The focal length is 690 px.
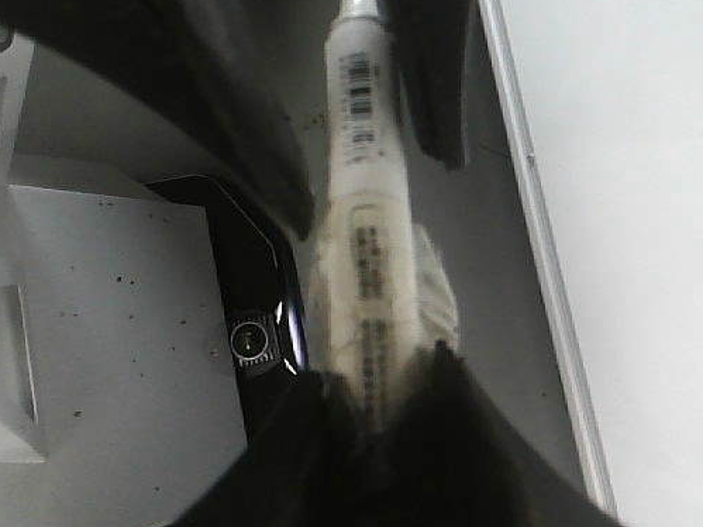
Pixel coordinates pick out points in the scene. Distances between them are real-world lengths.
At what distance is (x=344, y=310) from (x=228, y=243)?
835 mm

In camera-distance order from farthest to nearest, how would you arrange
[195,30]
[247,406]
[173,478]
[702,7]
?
1. [247,406]
2. [173,478]
3. [702,7]
4. [195,30]

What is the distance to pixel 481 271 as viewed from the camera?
1018mm

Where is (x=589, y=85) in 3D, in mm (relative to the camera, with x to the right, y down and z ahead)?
(136, -102, 386)

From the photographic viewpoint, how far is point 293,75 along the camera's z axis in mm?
1062

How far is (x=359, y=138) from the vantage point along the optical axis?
125 millimetres

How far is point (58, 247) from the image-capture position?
0.596 metres

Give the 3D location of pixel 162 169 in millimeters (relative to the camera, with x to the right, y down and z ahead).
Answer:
(-284, -142, 1051)

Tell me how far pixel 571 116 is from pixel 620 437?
186 mm

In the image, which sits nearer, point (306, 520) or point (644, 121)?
point (306, 520)

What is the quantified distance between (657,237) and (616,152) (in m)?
0.052

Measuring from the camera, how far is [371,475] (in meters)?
0.099

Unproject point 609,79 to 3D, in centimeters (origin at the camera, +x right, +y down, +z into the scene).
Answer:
(14.3, -10.2, 37.4)

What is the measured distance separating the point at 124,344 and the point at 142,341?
2.8 cm

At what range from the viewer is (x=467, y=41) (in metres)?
0.116

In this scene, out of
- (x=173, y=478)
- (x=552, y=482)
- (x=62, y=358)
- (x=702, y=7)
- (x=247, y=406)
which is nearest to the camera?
(x=552, y=482)

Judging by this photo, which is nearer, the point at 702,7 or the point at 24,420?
the point at 702,7

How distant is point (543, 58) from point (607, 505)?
0.264 m

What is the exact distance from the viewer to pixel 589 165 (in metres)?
0.390

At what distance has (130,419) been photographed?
632 mm

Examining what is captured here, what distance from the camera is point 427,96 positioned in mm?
121

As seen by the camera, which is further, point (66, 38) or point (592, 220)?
point (592, 220)
